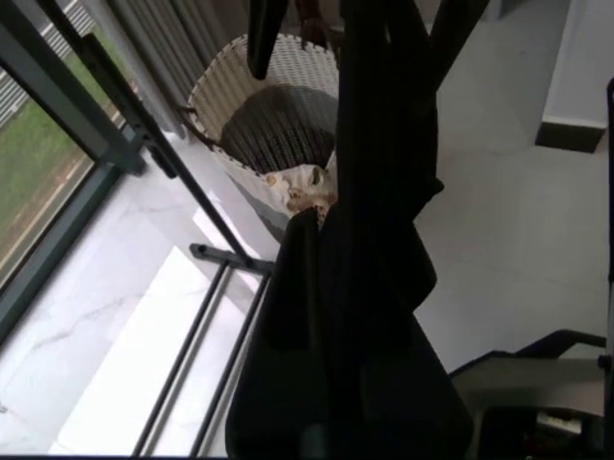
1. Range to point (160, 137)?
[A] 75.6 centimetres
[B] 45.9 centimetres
[A]
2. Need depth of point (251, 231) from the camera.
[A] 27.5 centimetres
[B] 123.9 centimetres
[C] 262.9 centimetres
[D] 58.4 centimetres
[B]
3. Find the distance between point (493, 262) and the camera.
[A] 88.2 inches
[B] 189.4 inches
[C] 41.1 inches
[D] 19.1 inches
[C]
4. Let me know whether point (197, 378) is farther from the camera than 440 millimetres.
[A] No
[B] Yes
[B]
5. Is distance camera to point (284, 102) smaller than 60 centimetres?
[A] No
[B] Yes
[A]
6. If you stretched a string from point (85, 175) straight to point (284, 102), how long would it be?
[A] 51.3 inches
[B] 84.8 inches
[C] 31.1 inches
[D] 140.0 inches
[C]
